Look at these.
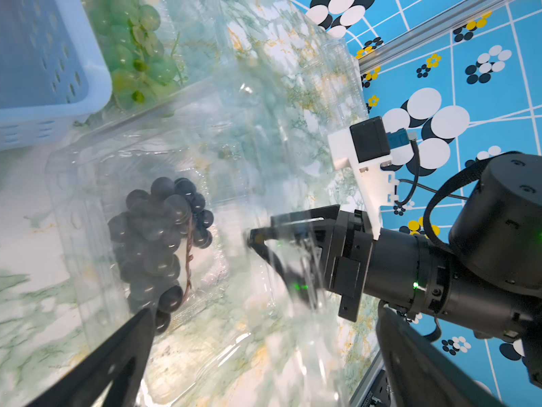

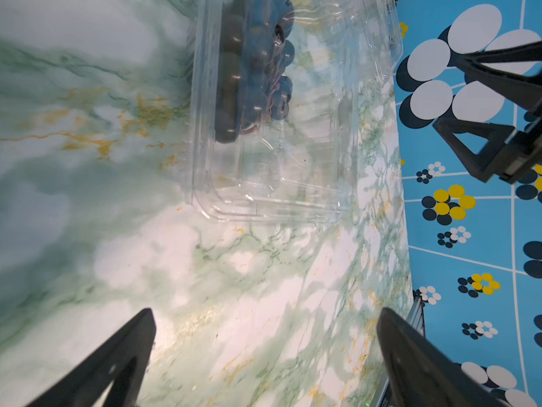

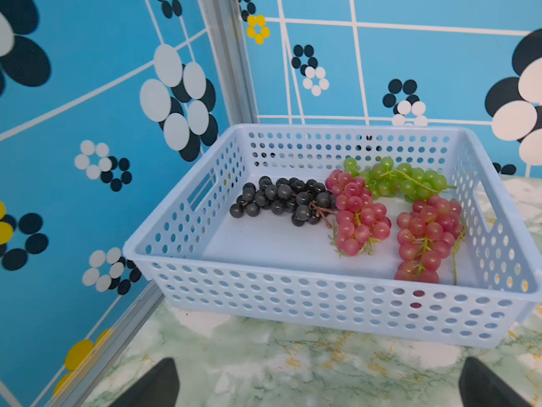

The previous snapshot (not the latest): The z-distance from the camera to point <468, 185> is 20.5 in.
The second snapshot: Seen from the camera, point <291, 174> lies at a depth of 9.2 in.
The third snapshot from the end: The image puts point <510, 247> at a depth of 5.4 in.
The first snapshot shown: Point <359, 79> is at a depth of 26.2 in.
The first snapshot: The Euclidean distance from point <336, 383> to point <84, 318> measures 15.9 in.
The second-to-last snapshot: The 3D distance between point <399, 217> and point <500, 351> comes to 14.5 in.
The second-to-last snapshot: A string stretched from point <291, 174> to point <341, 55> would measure 8.0 in.
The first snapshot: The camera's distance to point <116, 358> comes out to 2.9 in.
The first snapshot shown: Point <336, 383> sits 16.1 in from the camera.
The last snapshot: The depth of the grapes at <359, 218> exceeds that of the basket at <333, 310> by 3.2 in.
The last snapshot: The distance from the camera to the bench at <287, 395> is 9.2 in.
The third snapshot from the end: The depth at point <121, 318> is 7.3 in.
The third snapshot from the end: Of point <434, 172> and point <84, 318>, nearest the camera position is point <84, 318>.
